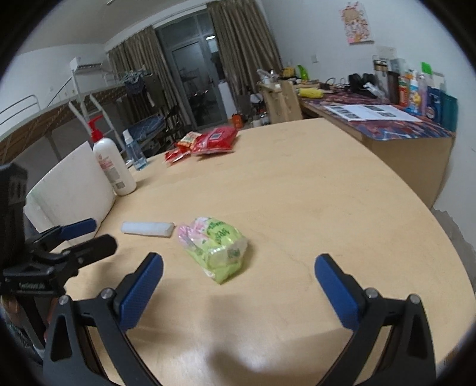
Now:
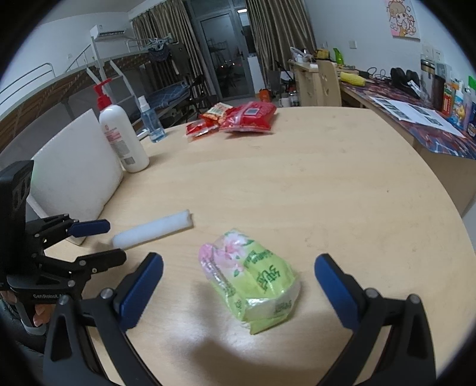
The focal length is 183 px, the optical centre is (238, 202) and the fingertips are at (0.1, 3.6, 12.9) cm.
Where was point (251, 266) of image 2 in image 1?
[211, 231]
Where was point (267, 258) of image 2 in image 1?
[221, 225]
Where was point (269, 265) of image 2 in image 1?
[222, 228]
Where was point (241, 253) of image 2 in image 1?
[204, 226]
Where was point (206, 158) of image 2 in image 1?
[182, 177]
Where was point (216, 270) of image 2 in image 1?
[189, 241]
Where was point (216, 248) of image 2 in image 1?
[189, 227]
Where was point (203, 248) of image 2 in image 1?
[180, 229]
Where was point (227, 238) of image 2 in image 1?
[196, 221]
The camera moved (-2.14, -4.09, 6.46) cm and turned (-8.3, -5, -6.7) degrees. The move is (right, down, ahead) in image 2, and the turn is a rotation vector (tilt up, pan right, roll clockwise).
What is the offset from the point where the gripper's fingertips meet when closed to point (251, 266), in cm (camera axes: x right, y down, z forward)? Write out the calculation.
In image 1: (211, 231)
Lens distortion: small
With the camera's turn undone = (211, 231) rotated by (8.3, 5, 6.7) degrees = (226, 202)
Disparity in y = 202 − 266 = -64 px
Pixels from centre = 202 − 202 = 0 px
Depth = (focal length × move down − pixels from centre × move ahead) ÷ disparity = (183 × (-4.09) − 0 × 6.46) ÷ (-64) = (-748.47 − 0) ÷ (-64) = -748.47 ÷ (-64) = 11.7 cm
Right of the camera ≈ 0.9 cm
Down from the camera ≈ 4.3 cm
From the fingertips = (right, down, depth) − fingertips = (0.9, 4.3, 11.7) − (0.1, 3.6, 12.9) = (0.8, 0.7, -1.2) cm
Between the fingers? yes
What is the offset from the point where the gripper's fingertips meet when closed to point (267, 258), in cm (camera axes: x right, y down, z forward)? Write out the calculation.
In image 1: (221, 225)
Lens distortion: small
With the camera's turn undone = (221, 225) rotated by (8.3, 5, 6.7) degrees = (236, 197)
Disparity in y = 197 − 258 = -61 px
Pixels from centre = 197 − 202 = -5 px
Depth = (focal length × move down − pixels from centre × move ahead) ÷ disparity = (183 × (-4.09) − (-5) × 6.46) ÷ (-61) = (-748.47 − (-32.3)) ÷ (-61) = -716.17 ÷ (-61) = 11.7 cm
Right of the camera ≈ 1.9 cm
Down from the camera ≈ 3.8 cm
From the fingertips = (right, down, depth) − fingertips = (1.9, 3.8, 11.7) − (0.1, 3.6, 12.9) = (1.8, 0.2, -1.2) cm
Between the fingers? yes
